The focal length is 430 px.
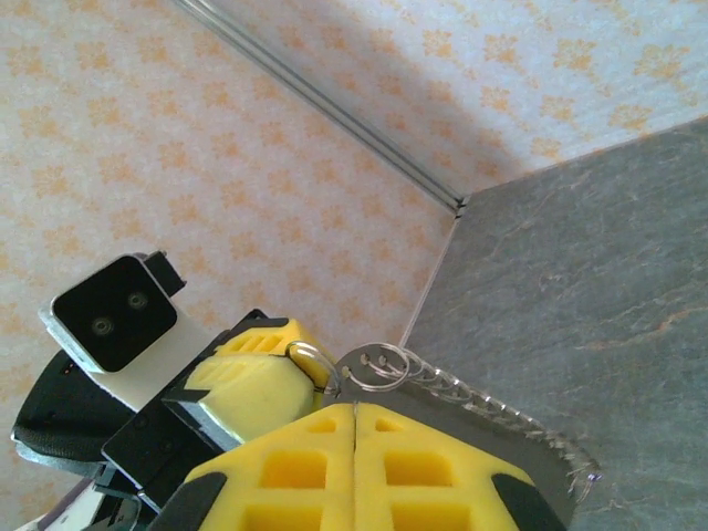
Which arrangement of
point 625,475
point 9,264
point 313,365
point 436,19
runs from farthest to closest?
point 9,264
point 436,19
point 625,475
point 313,365

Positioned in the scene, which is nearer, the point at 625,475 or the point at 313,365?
the point at 313,365

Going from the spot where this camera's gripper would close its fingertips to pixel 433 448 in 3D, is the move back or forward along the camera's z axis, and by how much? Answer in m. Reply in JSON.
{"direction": "back", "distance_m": 0.023}

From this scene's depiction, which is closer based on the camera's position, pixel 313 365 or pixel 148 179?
pixel 313 365

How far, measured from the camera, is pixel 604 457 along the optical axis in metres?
0.41

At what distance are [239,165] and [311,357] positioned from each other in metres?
0.71

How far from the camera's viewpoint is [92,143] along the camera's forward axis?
70.1 cm

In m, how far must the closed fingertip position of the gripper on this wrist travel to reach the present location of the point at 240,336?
0.11

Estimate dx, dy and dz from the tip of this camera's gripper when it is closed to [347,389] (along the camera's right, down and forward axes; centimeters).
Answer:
(-0.4, 0.9, 5.7)

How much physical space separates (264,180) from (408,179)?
31.8cm

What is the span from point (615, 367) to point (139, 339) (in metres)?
0.46

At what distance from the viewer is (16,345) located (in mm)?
644

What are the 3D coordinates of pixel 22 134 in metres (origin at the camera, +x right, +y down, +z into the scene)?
(-0.519, -0.197, 0.662)

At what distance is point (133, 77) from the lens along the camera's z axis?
2.400 ft

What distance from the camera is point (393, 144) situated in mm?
909

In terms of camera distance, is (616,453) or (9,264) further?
(9,264)

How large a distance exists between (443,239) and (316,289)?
322 millimetres

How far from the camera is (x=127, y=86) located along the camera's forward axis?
28.64 inches

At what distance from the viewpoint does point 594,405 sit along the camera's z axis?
45.0 cm

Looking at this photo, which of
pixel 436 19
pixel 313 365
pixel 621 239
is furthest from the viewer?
pixel 436 19

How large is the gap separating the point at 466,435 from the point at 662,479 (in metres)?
0.34

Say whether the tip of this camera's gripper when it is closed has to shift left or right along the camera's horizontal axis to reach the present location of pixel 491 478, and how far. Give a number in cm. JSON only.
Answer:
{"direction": "right", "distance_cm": 1.9}

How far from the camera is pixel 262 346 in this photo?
17.5 cm

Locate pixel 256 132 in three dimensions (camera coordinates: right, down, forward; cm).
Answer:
(-19.4, -24.6, 81.7)

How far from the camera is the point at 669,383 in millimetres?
402

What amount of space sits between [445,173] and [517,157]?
0.607 ft

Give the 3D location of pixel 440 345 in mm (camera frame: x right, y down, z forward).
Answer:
(138, 140, 725)
